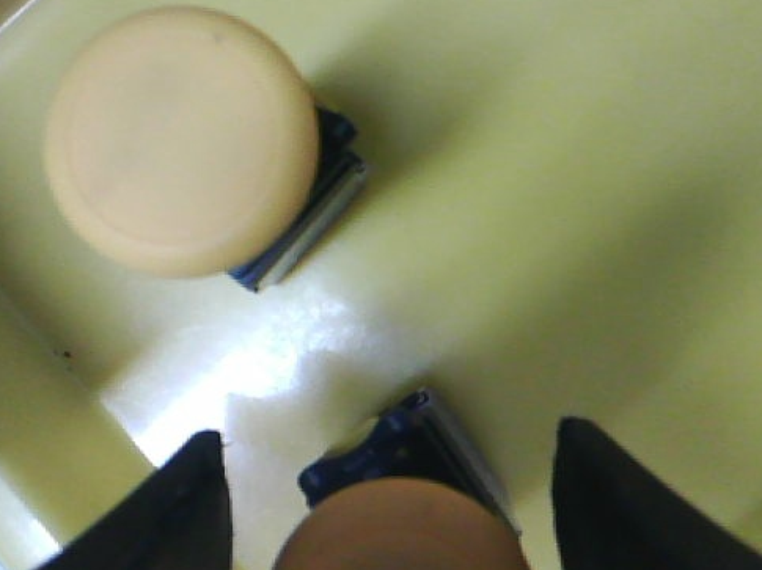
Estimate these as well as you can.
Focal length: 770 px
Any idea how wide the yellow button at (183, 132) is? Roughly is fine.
around 37 mm

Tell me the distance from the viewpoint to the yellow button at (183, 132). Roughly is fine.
around 107 mm

